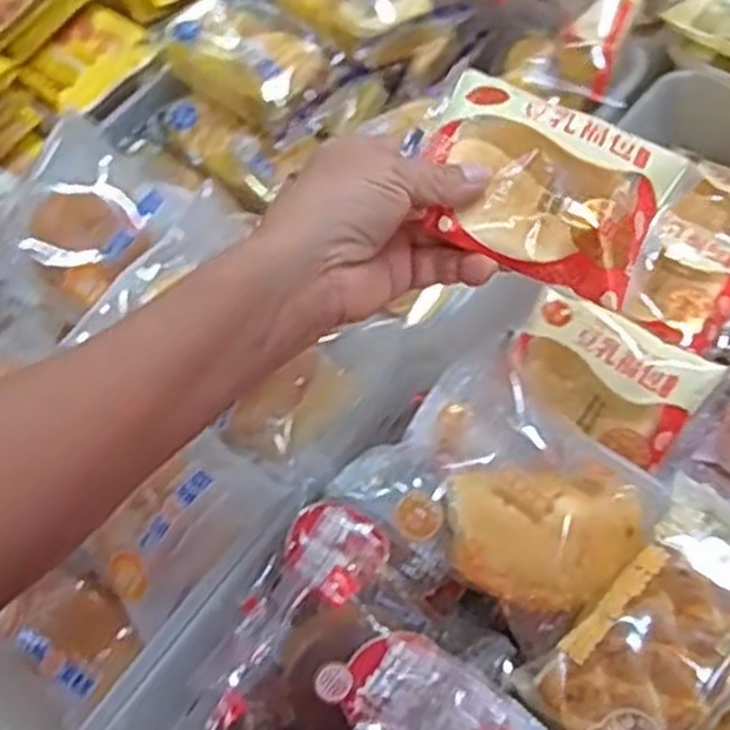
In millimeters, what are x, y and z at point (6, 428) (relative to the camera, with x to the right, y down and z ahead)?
(-120, 23, 315)

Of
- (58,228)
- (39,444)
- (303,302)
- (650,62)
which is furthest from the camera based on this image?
(650,62)

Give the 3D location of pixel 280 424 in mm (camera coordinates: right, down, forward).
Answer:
(-42, 32, 465)

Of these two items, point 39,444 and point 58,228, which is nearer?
point 39,444

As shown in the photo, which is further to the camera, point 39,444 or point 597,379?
point 597,379

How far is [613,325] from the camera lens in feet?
1.621

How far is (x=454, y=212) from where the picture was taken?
395 mm

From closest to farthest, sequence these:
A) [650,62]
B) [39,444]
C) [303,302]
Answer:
[39,444] < [303,302] < [650,62]

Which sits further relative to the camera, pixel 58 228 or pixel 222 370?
pixel 58 228

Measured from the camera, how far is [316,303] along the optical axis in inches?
13.99

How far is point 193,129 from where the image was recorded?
60.8cm

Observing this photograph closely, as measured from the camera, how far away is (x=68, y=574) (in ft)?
1.509

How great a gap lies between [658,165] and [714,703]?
0.238 m

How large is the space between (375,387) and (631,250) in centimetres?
16.4

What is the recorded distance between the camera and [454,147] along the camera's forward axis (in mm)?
405

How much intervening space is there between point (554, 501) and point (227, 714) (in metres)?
0.176

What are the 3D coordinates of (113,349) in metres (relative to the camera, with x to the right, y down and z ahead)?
(-0.088, -0.004, 0.328)

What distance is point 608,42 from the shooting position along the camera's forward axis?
1.789 feet

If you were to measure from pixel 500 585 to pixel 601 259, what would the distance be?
0.151m

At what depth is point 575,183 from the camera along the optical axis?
398mm

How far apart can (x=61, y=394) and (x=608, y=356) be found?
0.964ft

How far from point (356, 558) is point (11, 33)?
41.0cm

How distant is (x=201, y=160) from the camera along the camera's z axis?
1.996 feet
